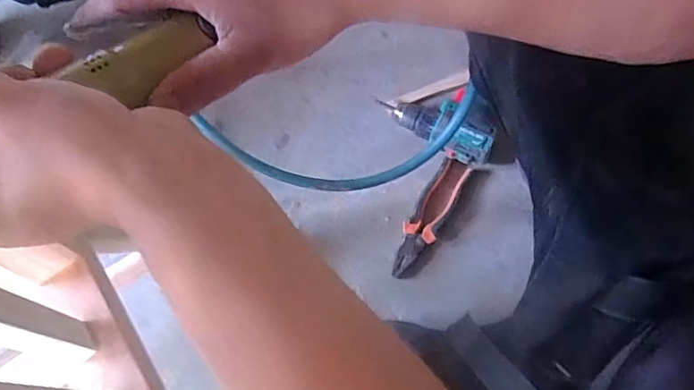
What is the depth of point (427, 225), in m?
0.777
